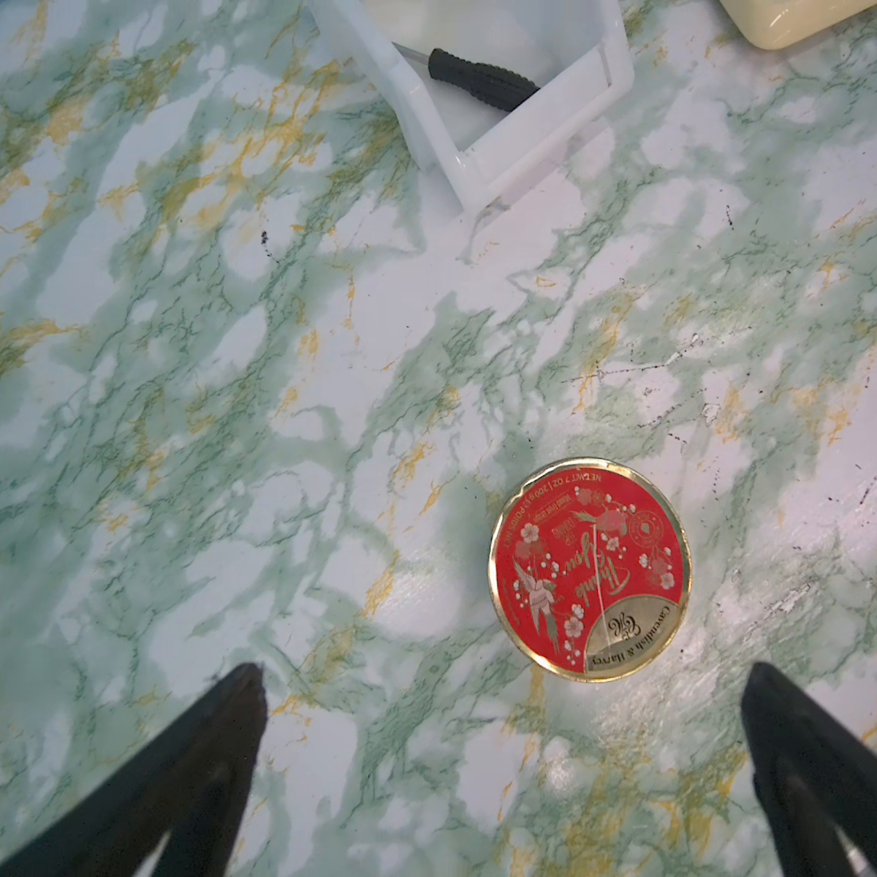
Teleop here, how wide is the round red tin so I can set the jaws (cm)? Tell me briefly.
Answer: About 9.7 cm.
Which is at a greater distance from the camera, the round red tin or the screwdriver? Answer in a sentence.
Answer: The screwdriver is the more distant one.
